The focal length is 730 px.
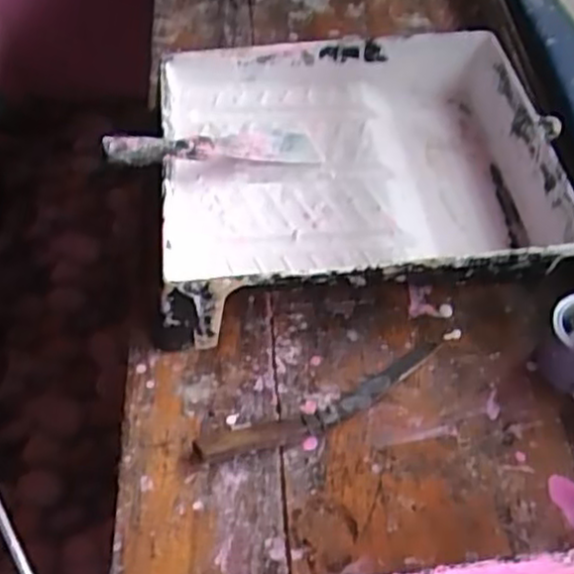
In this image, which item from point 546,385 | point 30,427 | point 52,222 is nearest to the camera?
point 546,385

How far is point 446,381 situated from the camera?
58.6 centimetres

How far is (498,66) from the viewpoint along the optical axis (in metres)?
0.732

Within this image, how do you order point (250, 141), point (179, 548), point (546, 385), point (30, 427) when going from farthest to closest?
point (30, 427)
point (250, 141)
point (546, 385)
point (179, 548)

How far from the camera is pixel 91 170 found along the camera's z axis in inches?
69.66

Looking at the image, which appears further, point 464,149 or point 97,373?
point 97,373

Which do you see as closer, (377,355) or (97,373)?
(377,355)

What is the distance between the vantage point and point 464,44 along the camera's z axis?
0.780 meters

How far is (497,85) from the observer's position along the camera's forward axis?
740 mm

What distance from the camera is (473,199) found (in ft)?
2.302

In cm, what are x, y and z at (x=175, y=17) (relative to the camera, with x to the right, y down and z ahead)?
(-14.0, -34.0, 90.8)

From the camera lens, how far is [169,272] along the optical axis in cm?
56.5

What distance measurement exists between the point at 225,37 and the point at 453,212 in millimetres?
388

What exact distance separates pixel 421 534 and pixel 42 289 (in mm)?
1323

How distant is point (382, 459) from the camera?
1.794 feet

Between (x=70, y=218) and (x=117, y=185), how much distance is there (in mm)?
135

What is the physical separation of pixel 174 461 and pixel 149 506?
0.123ft

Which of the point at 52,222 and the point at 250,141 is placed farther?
the point at 52,222

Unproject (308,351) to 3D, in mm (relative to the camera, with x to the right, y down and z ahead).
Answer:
(18, 53, 604)

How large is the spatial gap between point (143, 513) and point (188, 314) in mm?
149

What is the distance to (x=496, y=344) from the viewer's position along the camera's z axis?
60.5 centimetres

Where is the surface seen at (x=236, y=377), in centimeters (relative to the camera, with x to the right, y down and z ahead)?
(-4.1, 7.3, 59.2)

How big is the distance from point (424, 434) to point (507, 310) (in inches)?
5.68
